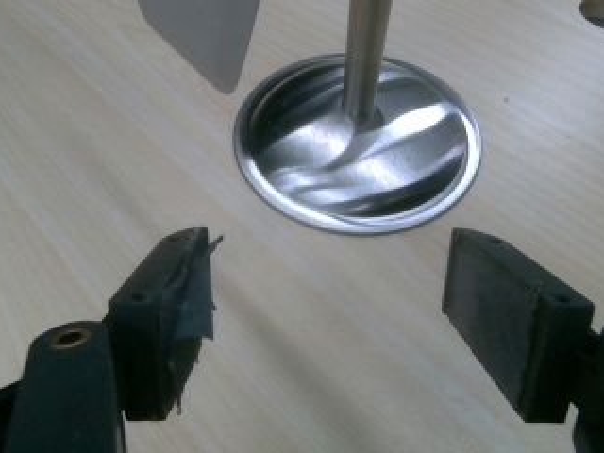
The bowl at (x=357, y=142) is at a depth of twenty-four centimetres.
The estimated depth of pixel (x=182, y=359) from the camera is eight centimetres.
Weighing pixel (x=338, y=425) against pixel (x=527, y=189) for camera distance, the nearer is pixel (x=338, y=425).
The distance from the camera to pixel (x=125, y=167) is twenty-four centimetres.
The estimated depth of pixel (x=548, y=344) from the camera is seven centimetres.
